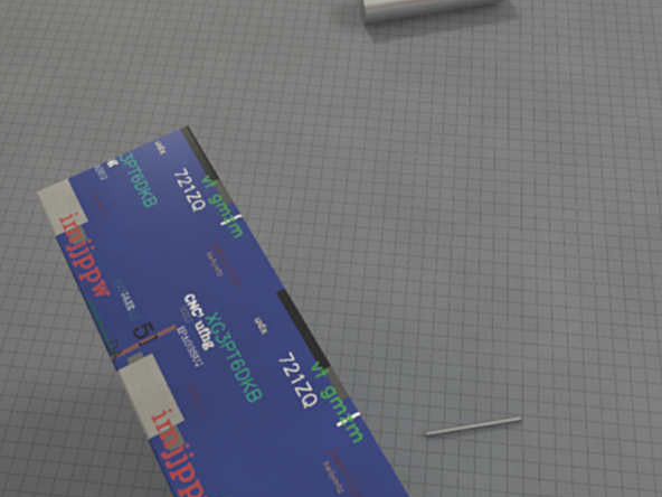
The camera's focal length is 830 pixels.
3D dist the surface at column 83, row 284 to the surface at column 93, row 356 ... 24.3 centimeters
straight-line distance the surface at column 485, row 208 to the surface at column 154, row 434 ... 35.0 centimeters
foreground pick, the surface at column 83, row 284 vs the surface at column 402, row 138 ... the surface at column 83, row 284
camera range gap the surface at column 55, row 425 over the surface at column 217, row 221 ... 19.6 centimeters
